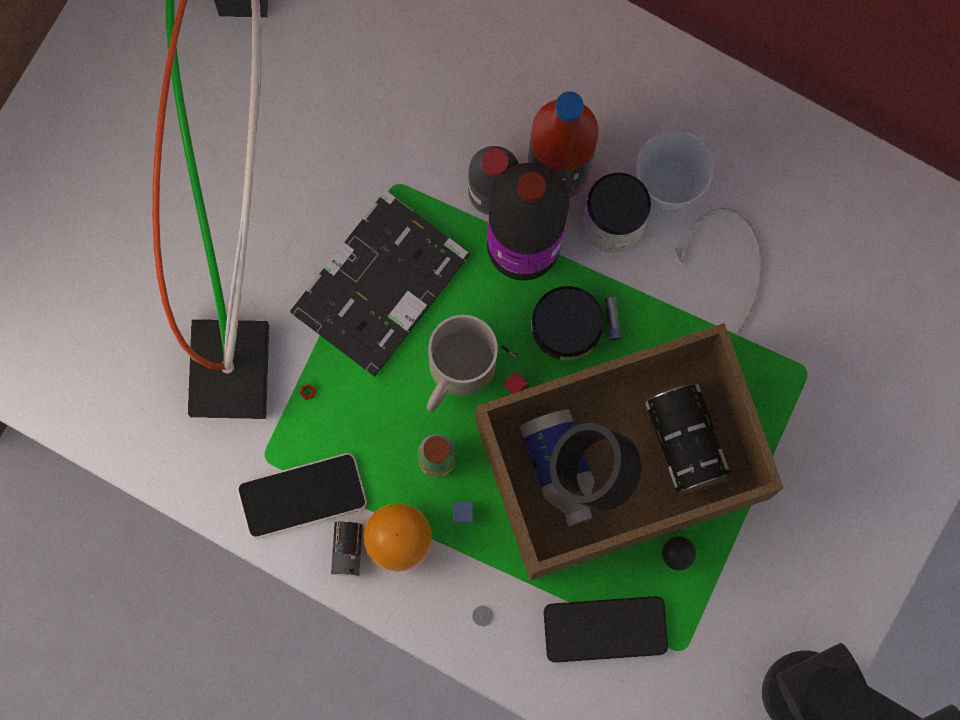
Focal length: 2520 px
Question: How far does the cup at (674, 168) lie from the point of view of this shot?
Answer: about 3.03 m

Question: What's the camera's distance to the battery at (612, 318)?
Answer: about 2.99 m

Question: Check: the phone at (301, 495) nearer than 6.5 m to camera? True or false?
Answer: true

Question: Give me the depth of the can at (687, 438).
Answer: about 2.91 m

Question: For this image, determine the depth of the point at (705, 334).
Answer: about 2.88 m

